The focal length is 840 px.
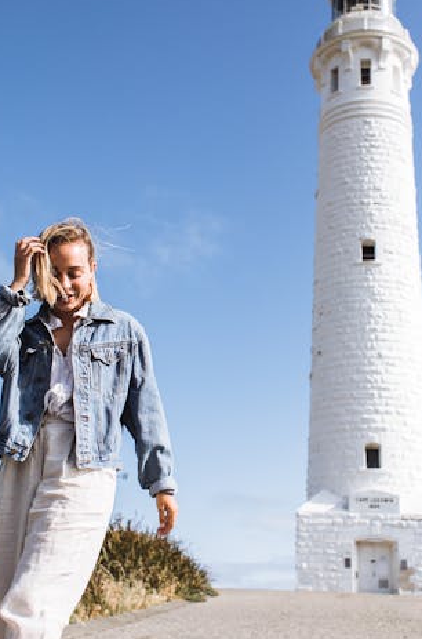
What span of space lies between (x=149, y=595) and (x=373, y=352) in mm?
11511

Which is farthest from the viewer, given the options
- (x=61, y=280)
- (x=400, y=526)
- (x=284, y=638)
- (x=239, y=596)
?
(x=400, y=526)

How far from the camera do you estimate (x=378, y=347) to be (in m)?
21.0

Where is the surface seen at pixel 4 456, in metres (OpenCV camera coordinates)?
(-0.73, 0.49, 3.01)

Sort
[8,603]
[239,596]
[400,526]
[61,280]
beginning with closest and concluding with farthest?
1. [8,603]
2. [61,280]
3. [239,596]
4. [400,526]

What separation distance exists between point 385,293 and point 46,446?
62.6ft

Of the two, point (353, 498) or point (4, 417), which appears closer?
point (4, 417)

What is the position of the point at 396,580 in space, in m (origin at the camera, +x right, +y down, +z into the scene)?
(4.38, 6.15, 19.94)

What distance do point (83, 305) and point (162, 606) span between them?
26.6 feet

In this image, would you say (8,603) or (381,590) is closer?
(8,603)

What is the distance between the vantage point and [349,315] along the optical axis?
21.3 m

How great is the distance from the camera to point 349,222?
2220cm

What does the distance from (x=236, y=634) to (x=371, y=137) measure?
1738 centimetres

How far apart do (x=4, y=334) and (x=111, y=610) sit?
7.06 meters

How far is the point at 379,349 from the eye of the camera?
20.9 m

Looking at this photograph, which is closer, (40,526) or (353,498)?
(40,526)

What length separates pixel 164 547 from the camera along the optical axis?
12837mm

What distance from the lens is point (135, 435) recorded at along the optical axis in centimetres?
339

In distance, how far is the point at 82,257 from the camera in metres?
3.33

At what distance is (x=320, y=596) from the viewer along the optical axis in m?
15.6

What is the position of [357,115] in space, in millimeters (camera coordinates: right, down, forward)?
(4078, -5665, 23356)

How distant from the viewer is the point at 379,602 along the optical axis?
45.5ft

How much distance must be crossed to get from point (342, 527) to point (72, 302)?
17844mm
